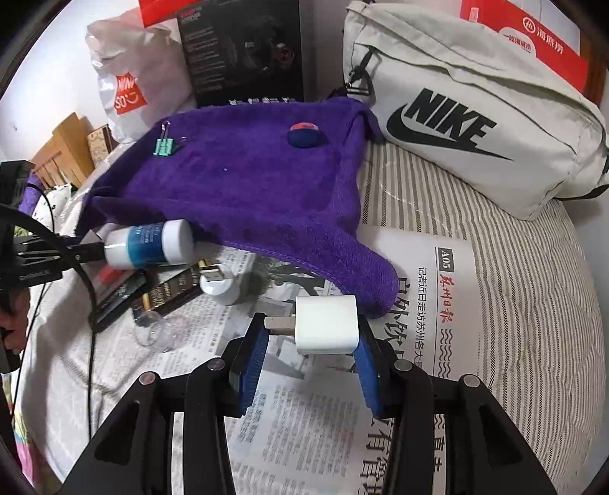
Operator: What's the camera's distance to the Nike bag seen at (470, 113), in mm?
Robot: 157 mm
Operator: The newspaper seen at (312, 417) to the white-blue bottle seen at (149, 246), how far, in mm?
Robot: 162 mm
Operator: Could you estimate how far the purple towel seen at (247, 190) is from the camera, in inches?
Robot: 8.5 in
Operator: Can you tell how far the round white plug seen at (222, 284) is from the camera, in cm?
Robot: 14.1 cm
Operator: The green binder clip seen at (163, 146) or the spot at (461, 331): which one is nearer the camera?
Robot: The spot at (461, 331)
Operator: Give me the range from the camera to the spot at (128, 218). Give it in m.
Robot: 0.200 m
